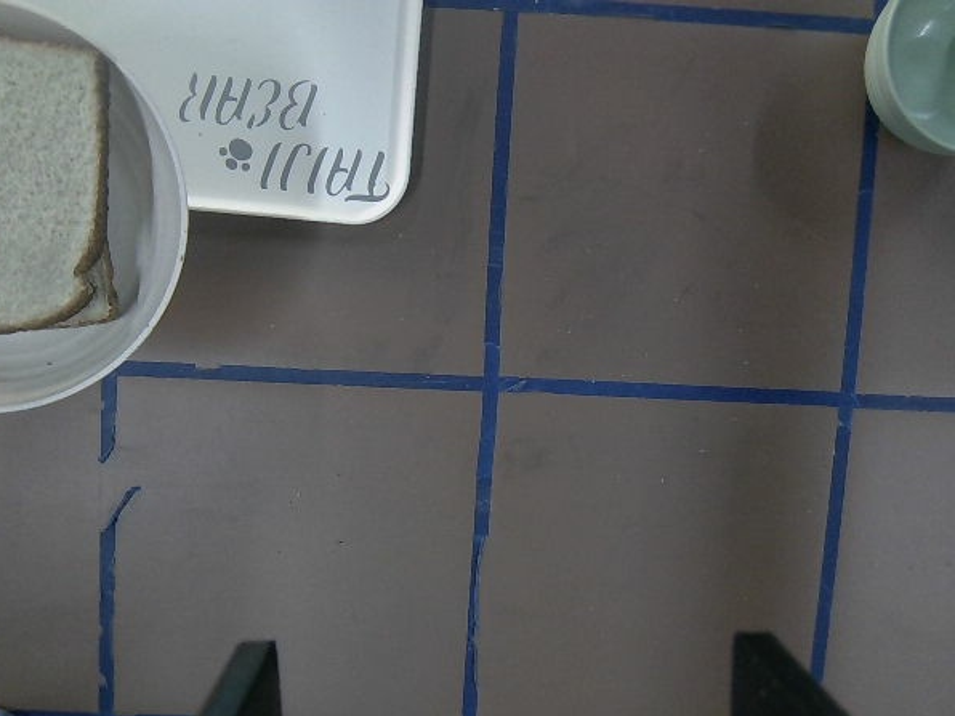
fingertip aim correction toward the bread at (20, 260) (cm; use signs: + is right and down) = -18.6, -9.2
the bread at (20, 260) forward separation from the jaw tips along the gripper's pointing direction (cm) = 15.4
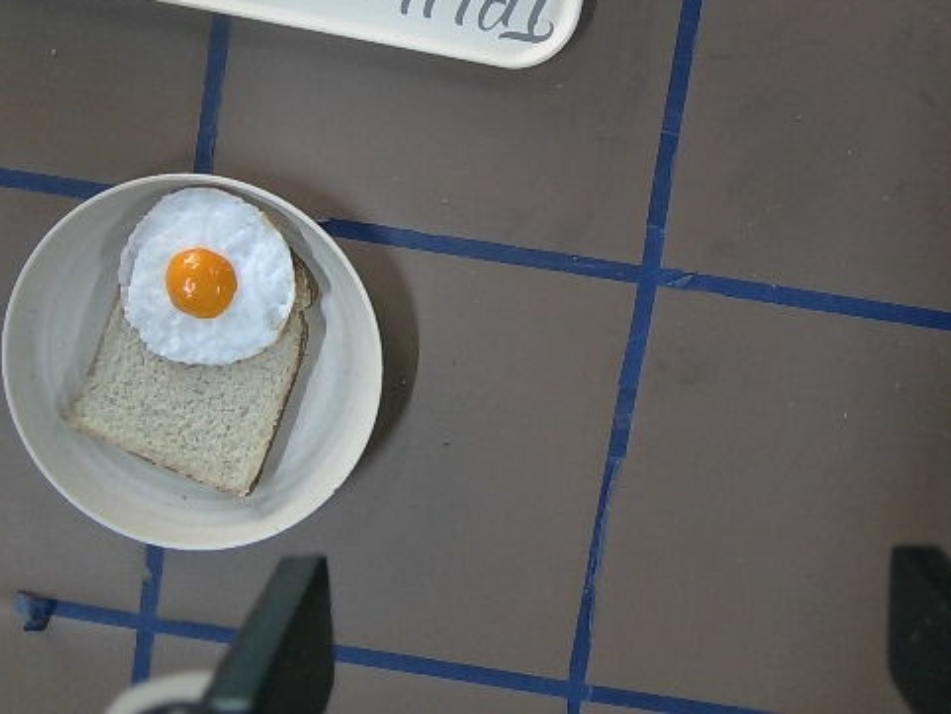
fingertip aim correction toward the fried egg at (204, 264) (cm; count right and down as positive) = -18.0, -1.1
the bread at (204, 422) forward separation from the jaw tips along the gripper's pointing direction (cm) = 31.9
